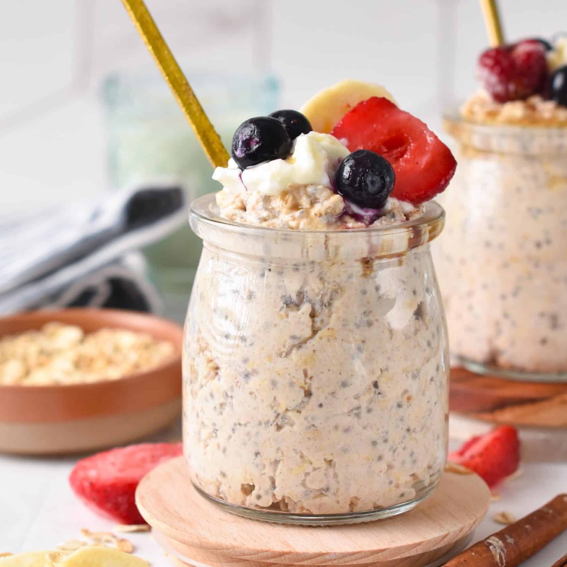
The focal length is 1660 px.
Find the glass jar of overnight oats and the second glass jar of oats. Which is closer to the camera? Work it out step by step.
Glass jar of overnight oats: at (316, 367), depth ≈ 47.9 cm
Second glass jar of oats: at (550, 248), depth ≈ 57.7 cm
Depths: 47.9 < 57.7
Closer: glass jar of overnight oats
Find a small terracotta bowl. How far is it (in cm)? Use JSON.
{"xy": [49, 404], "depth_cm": 57.6}
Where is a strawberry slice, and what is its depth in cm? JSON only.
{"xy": [399, 147], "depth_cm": 48.8}
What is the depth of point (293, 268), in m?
0.48
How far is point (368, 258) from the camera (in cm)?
47.8
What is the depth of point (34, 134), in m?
0.98
